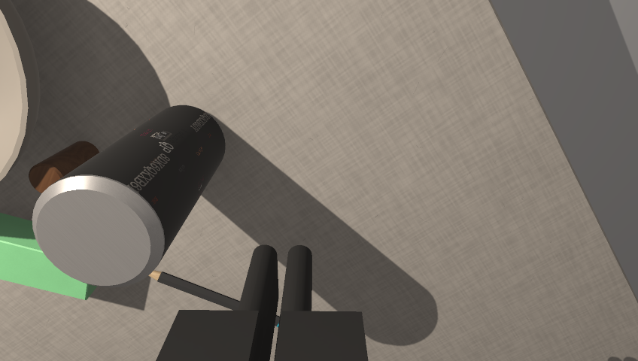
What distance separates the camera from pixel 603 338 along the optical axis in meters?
0.362

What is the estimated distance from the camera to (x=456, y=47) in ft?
0.868

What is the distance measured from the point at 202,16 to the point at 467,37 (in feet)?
0.556

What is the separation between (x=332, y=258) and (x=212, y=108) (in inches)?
5.81

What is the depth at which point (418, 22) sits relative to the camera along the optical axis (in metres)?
0.258

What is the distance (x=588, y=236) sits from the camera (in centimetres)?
32.1

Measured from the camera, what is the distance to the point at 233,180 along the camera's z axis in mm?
300

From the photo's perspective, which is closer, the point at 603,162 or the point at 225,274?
the point at 225,274

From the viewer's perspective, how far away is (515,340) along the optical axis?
36.2cm

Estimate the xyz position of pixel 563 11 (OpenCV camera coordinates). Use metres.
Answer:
(0.650, -0.450, 1.083)

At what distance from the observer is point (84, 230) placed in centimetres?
16.2

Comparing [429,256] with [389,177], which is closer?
[389,177]

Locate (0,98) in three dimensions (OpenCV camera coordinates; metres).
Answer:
(-0.211, -0.055, 0.269)

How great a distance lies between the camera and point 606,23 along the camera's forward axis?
1.096m

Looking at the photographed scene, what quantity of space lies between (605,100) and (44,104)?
1.369 meters

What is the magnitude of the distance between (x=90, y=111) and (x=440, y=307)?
0.311 m
